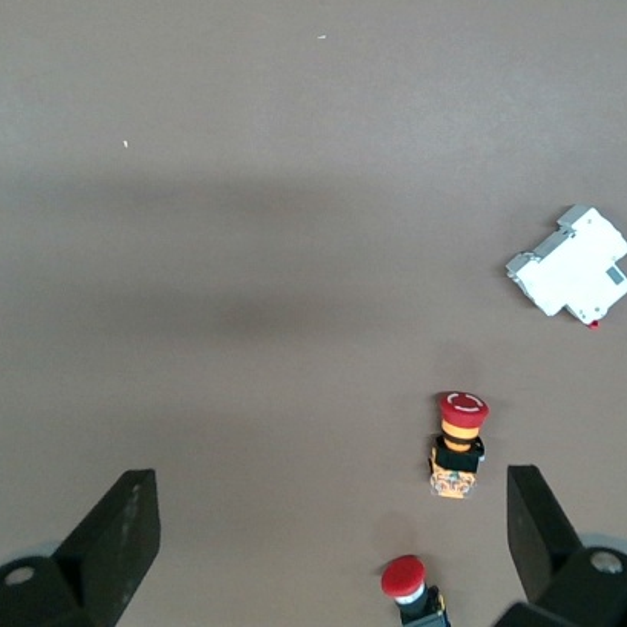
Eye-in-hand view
Query: What left/right and up/down correction puts the red-capped button at x=403, y=577 dead ahead of the jaws in millimetres? No need to be exact. Just the number. Use signs: + is right and down.
Result: +40, +234
Query: What distance separates the red-capped button at x=403, y=577 from the camera in millimetres? No need to be exact. Just the number.
Result: 483
